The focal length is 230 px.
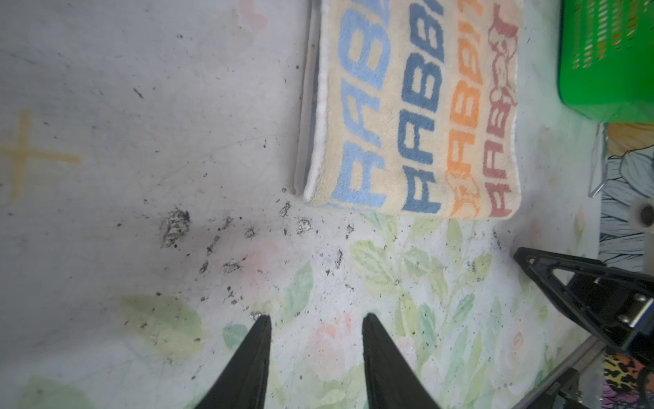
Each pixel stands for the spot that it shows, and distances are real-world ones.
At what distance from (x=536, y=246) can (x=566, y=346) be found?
0.220m

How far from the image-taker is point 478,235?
0.857ft

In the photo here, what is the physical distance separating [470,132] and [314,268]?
0.196 m

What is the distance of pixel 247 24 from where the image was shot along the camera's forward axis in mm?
125

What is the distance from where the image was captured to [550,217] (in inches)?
14.14

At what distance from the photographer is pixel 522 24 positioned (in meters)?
0.268

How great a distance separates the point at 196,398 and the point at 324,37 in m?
0.201

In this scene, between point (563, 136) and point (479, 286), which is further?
point (563, 136)

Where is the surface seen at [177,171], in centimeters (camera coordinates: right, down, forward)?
(-7.5, -1.6, 11.2)

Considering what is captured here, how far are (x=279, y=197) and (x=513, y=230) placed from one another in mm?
310

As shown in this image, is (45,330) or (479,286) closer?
(45,330)

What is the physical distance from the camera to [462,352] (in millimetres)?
253

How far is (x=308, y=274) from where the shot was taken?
154mm

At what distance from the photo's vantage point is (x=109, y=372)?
0.104 metres

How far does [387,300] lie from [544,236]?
31.0 cm

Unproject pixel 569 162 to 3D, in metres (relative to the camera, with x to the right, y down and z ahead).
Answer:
(0.388, -0.064, 0.389)

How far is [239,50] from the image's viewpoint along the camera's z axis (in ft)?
0.405

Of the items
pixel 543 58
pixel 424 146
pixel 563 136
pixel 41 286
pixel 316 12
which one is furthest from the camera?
pixel 563 136

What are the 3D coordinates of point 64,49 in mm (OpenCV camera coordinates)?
(-108, -59, 89)

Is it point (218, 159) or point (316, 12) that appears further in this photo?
point (316, 12)

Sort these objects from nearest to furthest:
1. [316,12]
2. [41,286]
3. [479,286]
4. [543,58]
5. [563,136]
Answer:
[41,286] → [316,12] → [479,286] → [543,58] → [563,136]

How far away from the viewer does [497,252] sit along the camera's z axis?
283 mm

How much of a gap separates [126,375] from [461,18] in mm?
341
